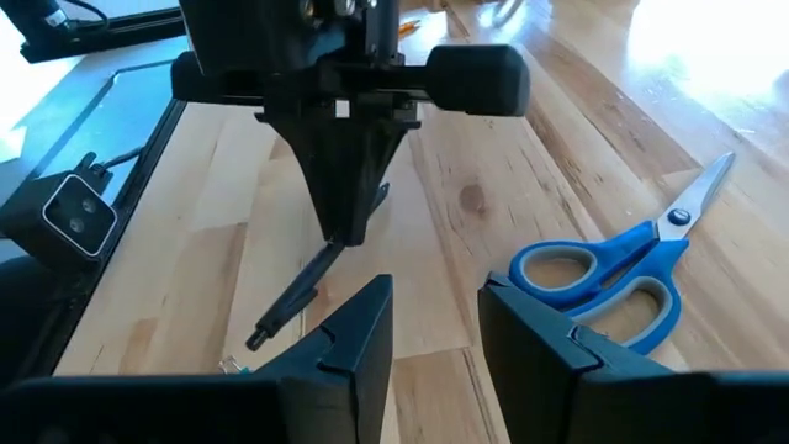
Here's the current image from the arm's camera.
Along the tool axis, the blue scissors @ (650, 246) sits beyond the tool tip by 4in.
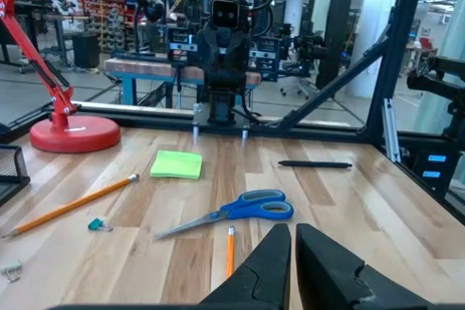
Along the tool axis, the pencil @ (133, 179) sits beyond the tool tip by 14in.
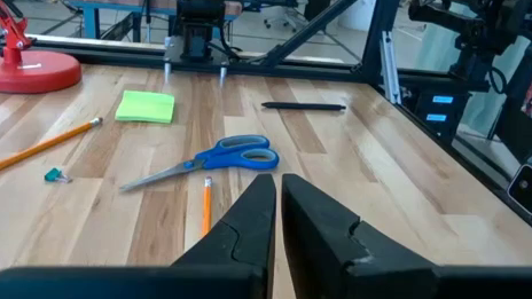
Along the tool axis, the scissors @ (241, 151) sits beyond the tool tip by 12in.
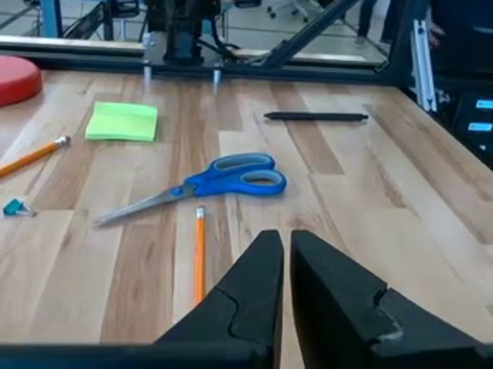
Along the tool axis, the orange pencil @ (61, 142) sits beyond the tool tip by 15in.
